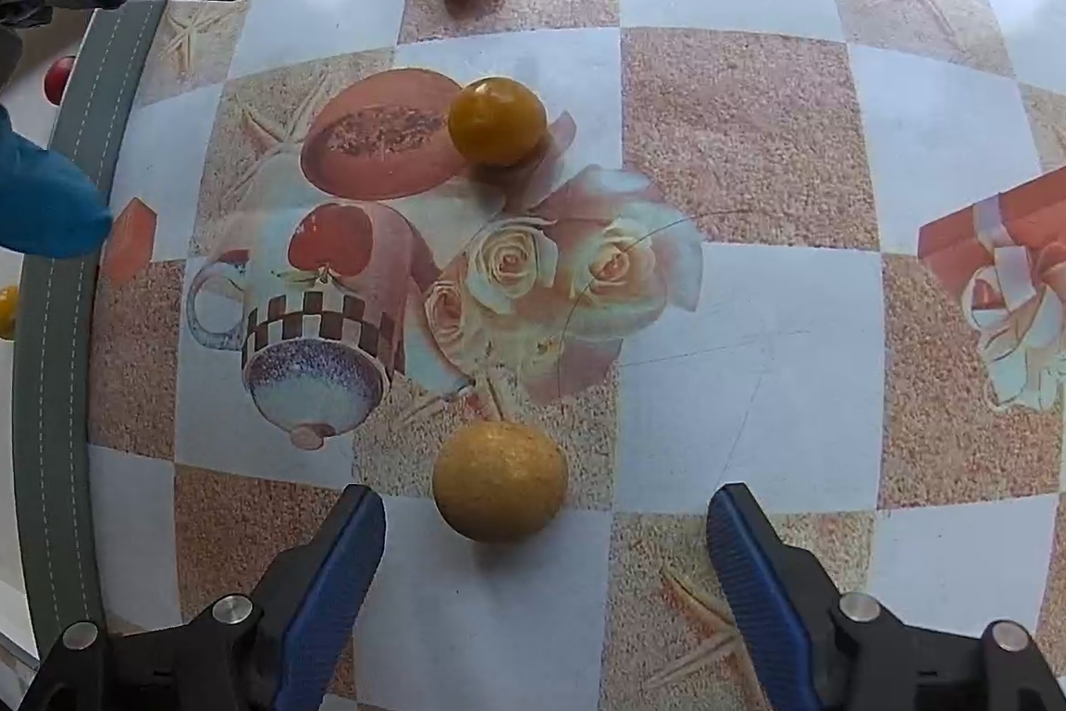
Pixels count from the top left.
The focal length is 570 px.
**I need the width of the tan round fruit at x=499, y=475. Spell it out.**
Three centimetres

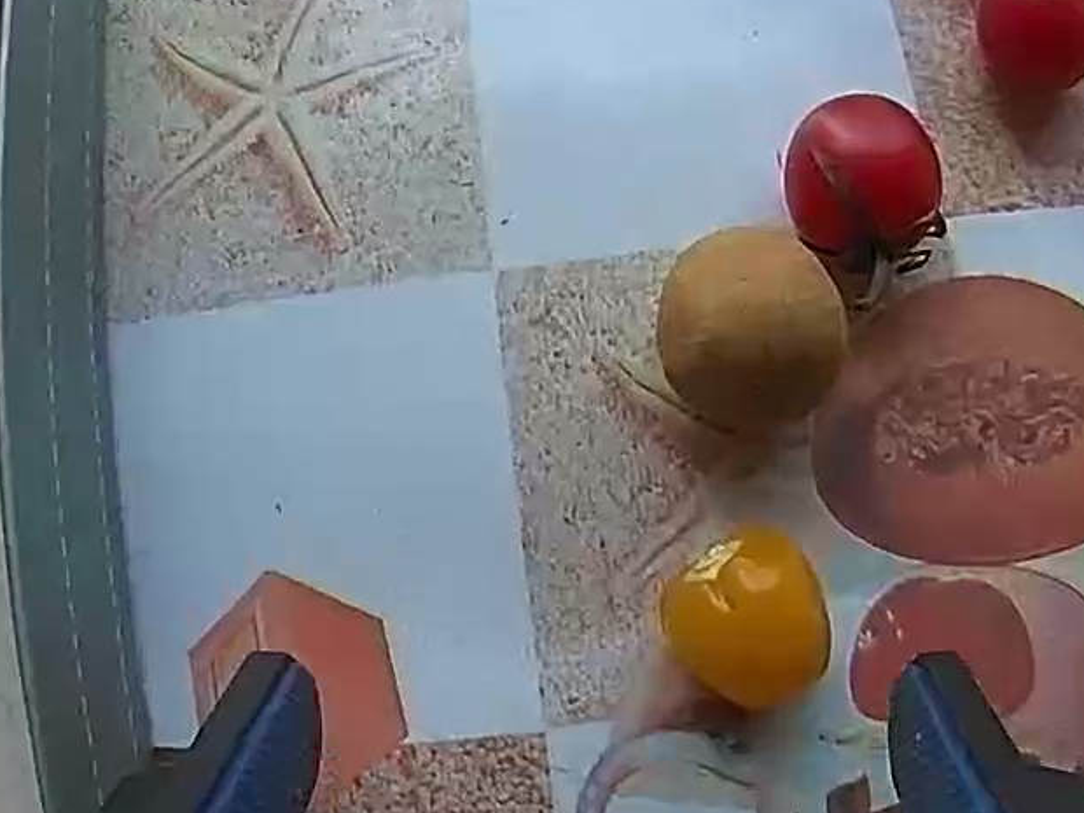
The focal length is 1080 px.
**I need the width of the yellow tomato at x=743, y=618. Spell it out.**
Two centimetres

